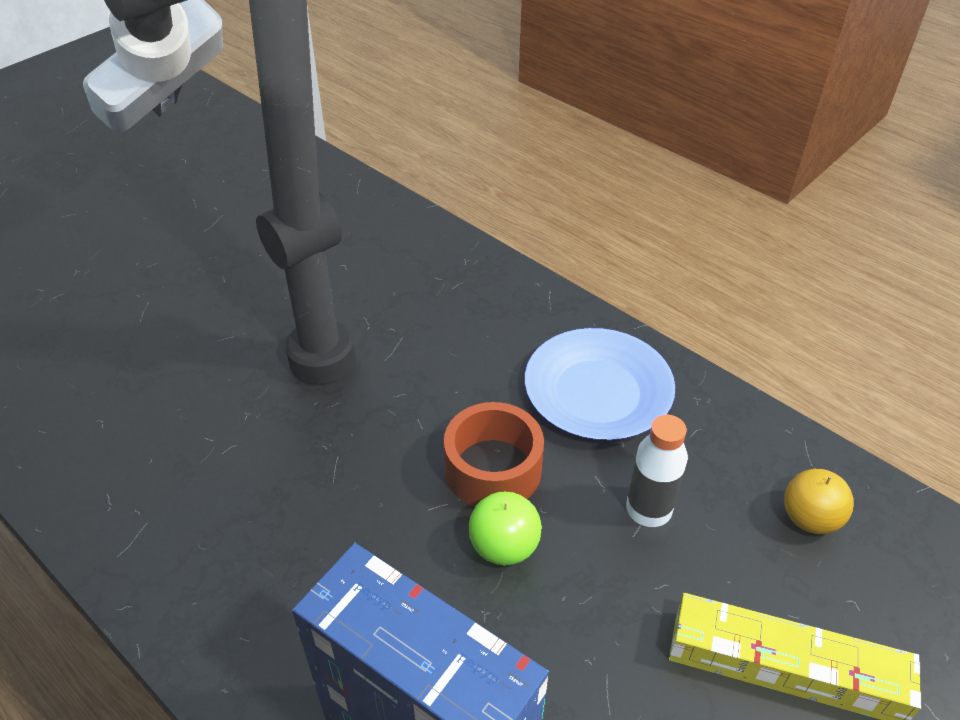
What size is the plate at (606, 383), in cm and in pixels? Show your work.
Real size ≈ 15.9 cm
Endpoints: (525, 383), (674, 383)
Size in the image = 674 − 525 = 149 px
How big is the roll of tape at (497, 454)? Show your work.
Real size ≈ 9.3 cm
Endpoints: (444, 454), (542, 454)
Size in the image = 542 − 444 = 98 px
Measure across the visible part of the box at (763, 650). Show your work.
Real size ≈ 19.3 cm
Endpoints: (674, 627), (919, 692)
Size in the image = √((919 − 674)² + (692 − 627)²) = 253 px
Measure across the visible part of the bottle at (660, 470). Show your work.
Real size ≈ 4.4 cm
Endpoints: (634, 464), (682, 476)
Size in the image = √((682 − 634)² + (476 − 464)²) = 49 px
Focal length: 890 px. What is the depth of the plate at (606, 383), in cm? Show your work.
Distance from the camera = focal length × real size ÷ size in the image = 890 × 15.9 ÷ 149 = 95.0 cm
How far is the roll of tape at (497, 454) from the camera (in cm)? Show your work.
Distance from the camera = focal length × real size ÷ size in the image = 890 × 9.3 ÷ 98 = 84.5 cm
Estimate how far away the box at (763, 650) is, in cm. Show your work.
Distance from the camera = focal length × real size ÷ size in the image = 890 × 19.3 ÷ 253 = 67.9 cm
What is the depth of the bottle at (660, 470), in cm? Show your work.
Distance from the camera = focal length × real size ÷ size in the image = 890 × 4.4 ÷ 49 = 79.9 cm
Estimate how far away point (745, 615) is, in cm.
74.8
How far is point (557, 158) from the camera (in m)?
2.382
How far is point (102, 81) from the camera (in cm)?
87.7
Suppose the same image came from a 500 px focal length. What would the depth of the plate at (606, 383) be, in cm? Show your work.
Distance from the camera = focal length × real size ÷ size in the image = 500 × 15.9 ÷ 149 = 53.4 cm
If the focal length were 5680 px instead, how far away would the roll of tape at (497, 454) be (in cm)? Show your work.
Distance from the camera = focal length × real size ÷ size in the image = 5680 × 9.3 ÷ 98 = 539.0 cm
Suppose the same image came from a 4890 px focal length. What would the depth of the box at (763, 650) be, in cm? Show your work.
Distance from the camera = focal length × real size ÷ size in the image = 4890 × 19.3 ÷ 253 = 373.0 cm
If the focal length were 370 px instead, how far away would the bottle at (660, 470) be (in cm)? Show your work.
Distance from the camera = focal length × real size ÷ size in the image = 370 × 4.4 ÷ 49 = 33.2 cm
